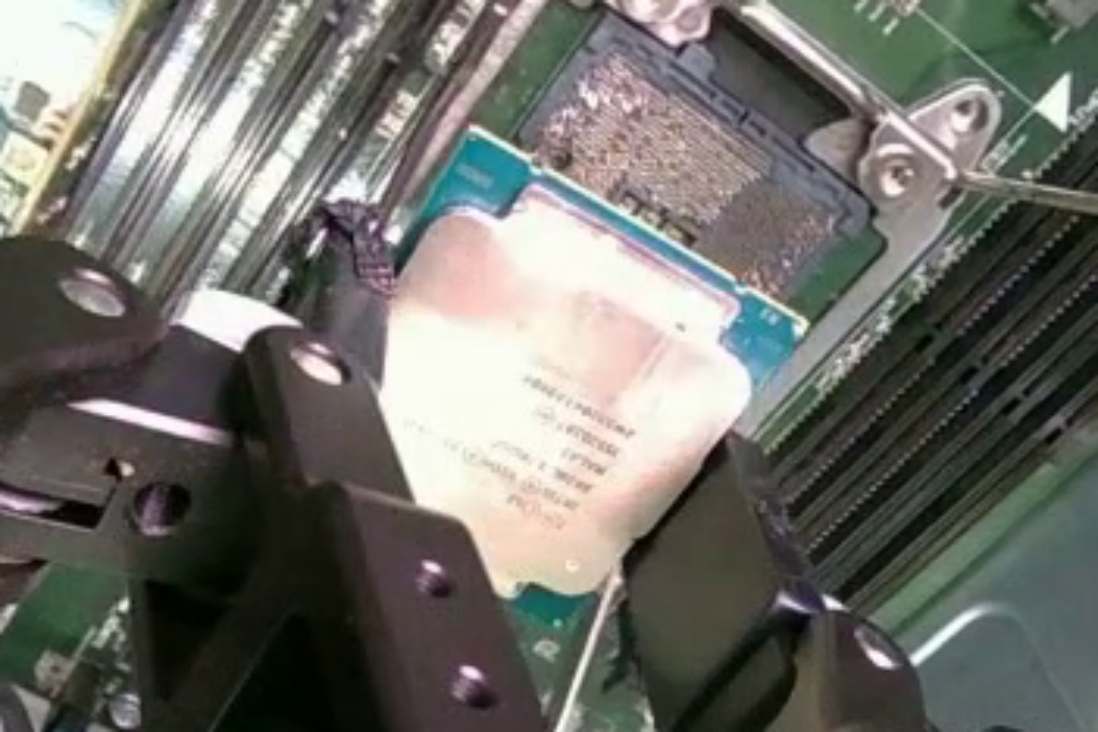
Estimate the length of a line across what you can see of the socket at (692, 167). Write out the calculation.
Physical size: about 5.2 cm
Edge pixels: (555, 73), (826, 258)
Apparent size = sqrt((826 - 555)^2 + (258 - 73)^2) = 328 px
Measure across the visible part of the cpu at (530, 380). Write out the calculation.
Physical size: about 4.1 cm
Edge pixels: (391, 296), (688, 475)
Apparent size = sqrt((688 - 391)^2 + (475 - 296)^2) = 347 px
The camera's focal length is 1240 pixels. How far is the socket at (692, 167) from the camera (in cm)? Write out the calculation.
Depth = focal length * physical size / apparent size = 1240 * 5.2 / 328 = 19.7 cm
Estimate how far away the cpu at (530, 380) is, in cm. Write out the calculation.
Depth = focal length * physical size / apparent size = 1240 * 4.1 / 347 = 14.7 cm
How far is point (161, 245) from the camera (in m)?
0.20
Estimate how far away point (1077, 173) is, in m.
0.19
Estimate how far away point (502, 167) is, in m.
0.14
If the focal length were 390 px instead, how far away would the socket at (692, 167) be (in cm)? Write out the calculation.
Depth = focal length * physical size / apparent size = 390 * 5.2 / 328 = 6.2 cm
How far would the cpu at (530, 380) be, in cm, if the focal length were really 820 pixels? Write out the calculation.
Depth = focal length * physical size / apparent size = 820 * 4.1 / 347 = 9.7 cm
